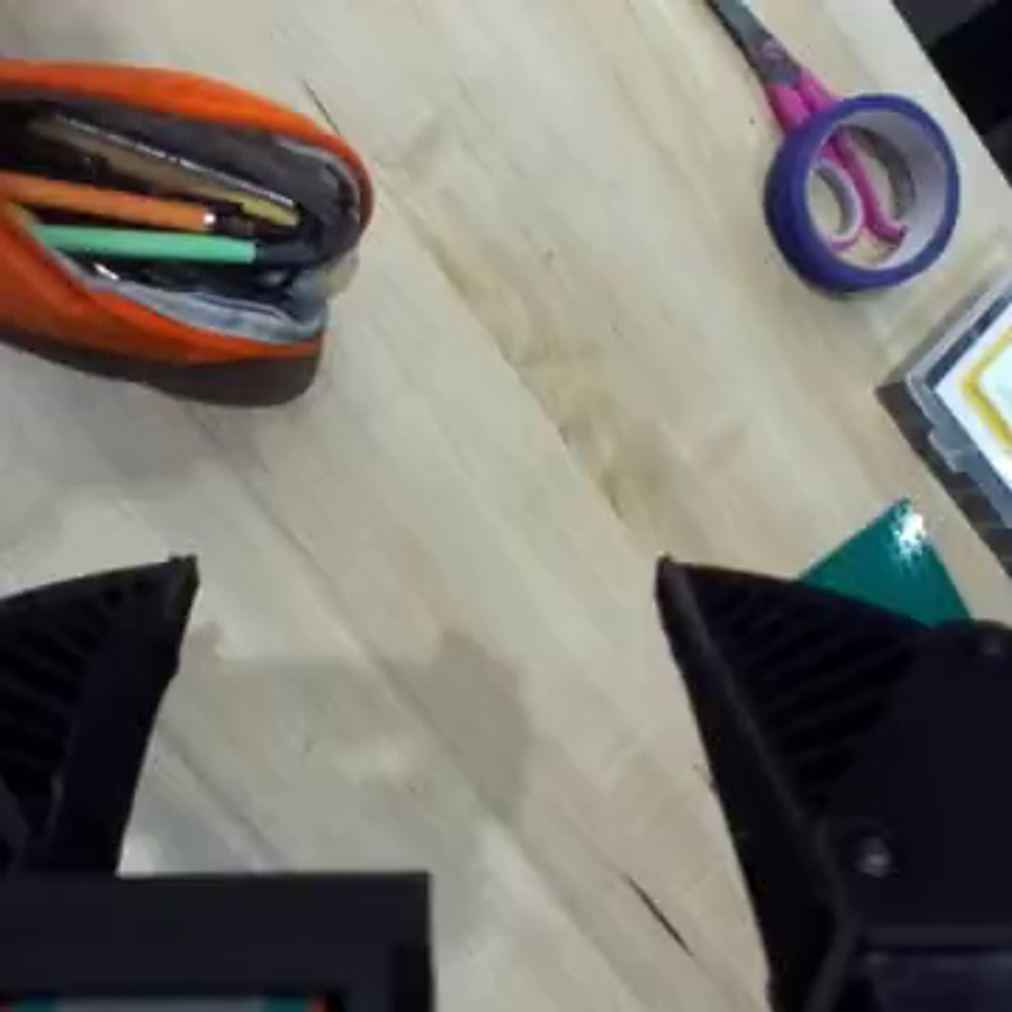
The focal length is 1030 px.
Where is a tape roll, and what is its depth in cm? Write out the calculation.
Position in the image: (906, 141)
Endpoints: (778, 238), (951, 151)
Apparent size = √((951 − 778)² + (238 − 151)²) = 194 px
True size ≈ 10.1 cm
Distance = focal length × true size ÷ apparent size = 1030 × 10.1 ÷ 194 = 53.6 cm
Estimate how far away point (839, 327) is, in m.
0.547
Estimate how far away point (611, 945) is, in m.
0.483
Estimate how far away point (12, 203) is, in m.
0.384
